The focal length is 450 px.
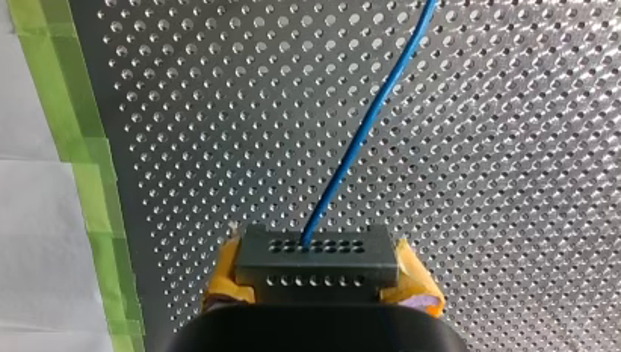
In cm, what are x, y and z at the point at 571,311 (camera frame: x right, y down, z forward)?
(31.2, 16.2, 54.0)

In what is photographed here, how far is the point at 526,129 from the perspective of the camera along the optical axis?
1.418 feet

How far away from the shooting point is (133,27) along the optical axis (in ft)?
1.273

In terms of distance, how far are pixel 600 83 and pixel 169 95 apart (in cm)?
38.9

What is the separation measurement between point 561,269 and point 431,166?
206mm

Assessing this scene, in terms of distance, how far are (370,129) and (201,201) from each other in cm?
18.7

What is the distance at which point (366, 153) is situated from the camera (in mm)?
442

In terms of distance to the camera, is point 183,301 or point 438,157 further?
point 183,301

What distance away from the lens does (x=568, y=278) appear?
517 millimetres

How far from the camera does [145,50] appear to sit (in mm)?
399

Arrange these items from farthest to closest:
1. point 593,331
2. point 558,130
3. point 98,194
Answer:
point 593,331, point 98,194, point 558,130

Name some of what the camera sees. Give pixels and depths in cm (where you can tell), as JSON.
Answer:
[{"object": "perforated table", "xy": [517, 185], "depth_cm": 45.8}, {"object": "blue cable", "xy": [366, 126]}, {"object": "green tape", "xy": [79, 148], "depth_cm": 43.8}, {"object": "grey connector", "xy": [313, 259]}]

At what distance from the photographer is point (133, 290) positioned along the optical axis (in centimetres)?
52.0

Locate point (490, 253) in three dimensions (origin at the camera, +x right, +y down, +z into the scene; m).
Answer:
(0.197, 0.084, 0.497)

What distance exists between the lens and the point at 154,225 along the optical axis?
1.573 ft

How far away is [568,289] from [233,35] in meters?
0.461

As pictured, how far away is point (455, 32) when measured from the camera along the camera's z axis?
1.282 feet

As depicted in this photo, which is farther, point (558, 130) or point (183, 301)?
point (183, 301)
